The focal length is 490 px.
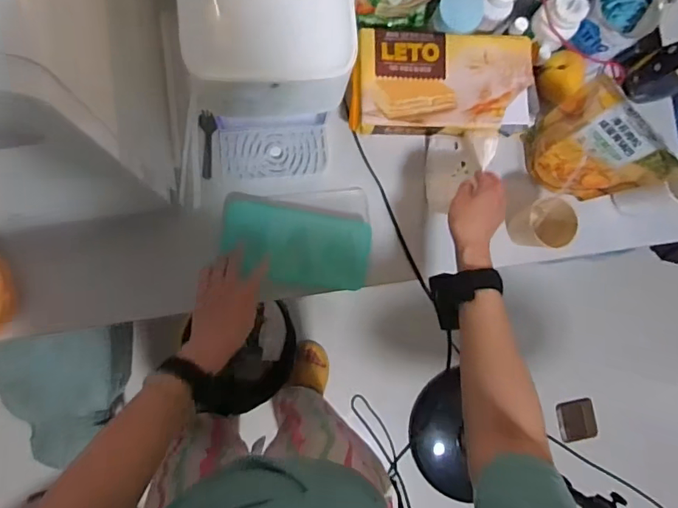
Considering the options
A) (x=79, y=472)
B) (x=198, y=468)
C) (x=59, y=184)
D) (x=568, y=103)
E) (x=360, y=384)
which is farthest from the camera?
(x=360, y=384)

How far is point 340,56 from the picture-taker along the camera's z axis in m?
0.44

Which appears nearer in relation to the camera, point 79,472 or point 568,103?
point 79,472

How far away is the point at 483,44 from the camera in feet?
2.28

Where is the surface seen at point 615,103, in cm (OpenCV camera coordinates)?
(33.6, -18.3, 59.1)

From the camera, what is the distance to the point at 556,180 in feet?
2.37

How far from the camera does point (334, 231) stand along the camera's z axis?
2.291 feet

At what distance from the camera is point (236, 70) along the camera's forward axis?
1.416ft

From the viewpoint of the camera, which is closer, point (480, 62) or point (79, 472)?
point (79, 472)

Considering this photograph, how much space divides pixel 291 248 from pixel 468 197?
0.824 ft

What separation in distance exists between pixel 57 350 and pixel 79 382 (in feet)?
0.28

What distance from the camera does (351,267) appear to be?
0.70 metres

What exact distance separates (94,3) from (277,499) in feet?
1.61

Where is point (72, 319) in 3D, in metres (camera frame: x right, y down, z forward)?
(-0.390, 0.096, 0.710)

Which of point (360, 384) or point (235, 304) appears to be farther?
point (360, 384)

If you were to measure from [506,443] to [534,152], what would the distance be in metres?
0.46

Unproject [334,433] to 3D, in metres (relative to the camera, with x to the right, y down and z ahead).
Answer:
(-0.007, 0.265, 0.717)

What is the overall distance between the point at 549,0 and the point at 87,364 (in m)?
1.10

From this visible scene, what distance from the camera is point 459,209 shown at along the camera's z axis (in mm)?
584

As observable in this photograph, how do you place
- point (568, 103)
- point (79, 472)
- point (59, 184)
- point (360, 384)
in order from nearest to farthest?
point (79, 472) → point (59, 184) → point (568, 103) → point (360, 384)

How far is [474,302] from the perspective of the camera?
0.53 m

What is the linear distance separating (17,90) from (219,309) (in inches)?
12.83

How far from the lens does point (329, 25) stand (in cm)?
44.4
